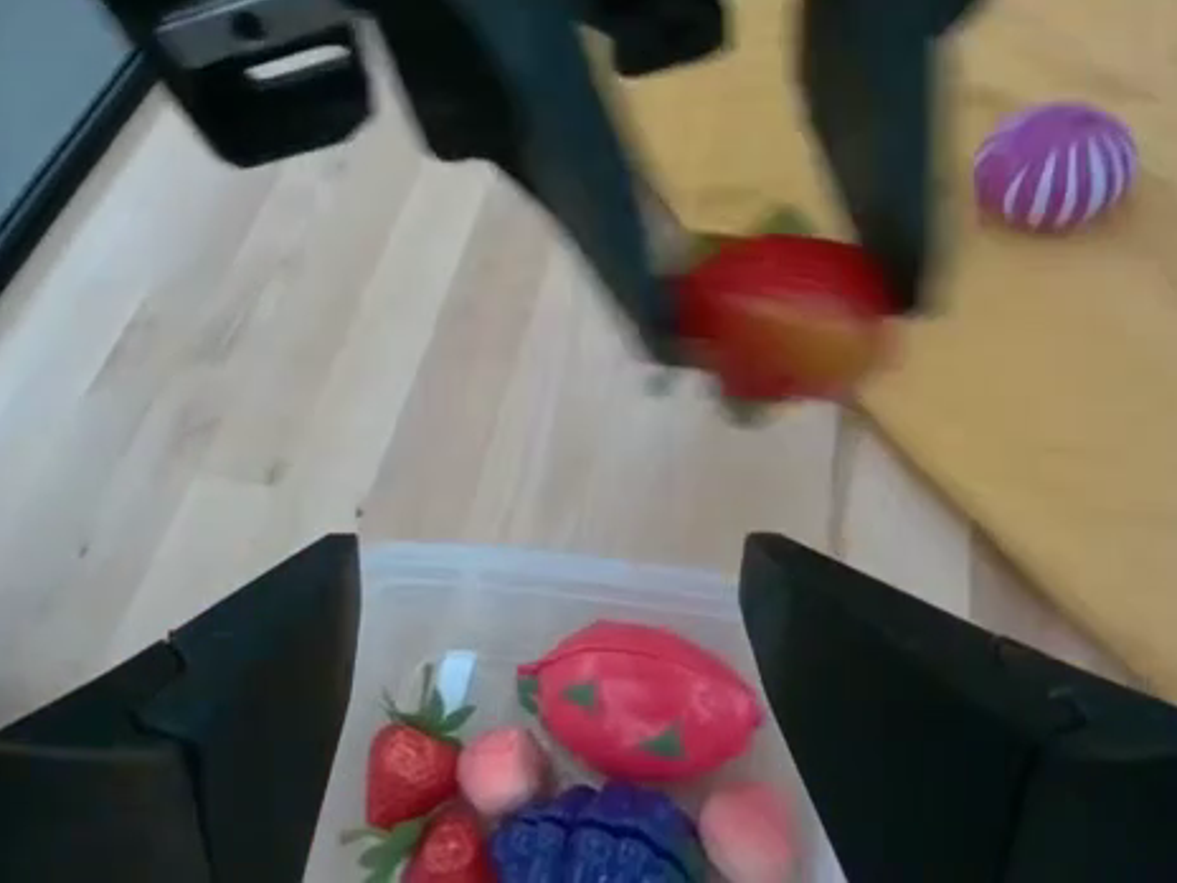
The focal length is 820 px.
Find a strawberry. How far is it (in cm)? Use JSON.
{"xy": [780, 313], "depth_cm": 8.5}
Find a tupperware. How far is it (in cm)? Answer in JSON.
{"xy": [381, 579], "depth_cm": 28.8}
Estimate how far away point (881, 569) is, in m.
0.290
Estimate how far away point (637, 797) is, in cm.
23.6
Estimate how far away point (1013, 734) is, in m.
0.060
